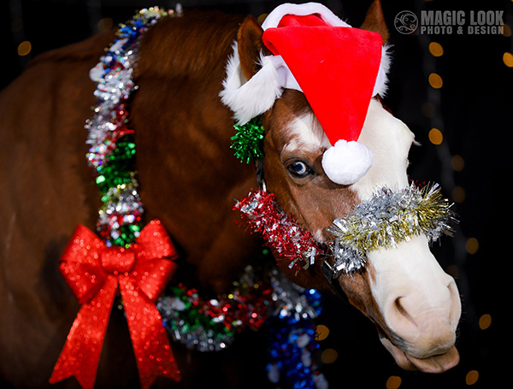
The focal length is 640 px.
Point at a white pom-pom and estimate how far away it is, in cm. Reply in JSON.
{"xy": [346, 162], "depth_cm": 122.5}
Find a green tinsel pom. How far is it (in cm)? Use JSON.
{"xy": [249, 140], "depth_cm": 140.8}
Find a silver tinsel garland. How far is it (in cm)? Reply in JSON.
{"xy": [389, 223], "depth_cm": 123.7}
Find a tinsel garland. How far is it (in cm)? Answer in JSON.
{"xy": [118, 133], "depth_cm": 163.0}
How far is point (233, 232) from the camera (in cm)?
158.3
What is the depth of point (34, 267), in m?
1.705
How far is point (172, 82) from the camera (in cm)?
161.4
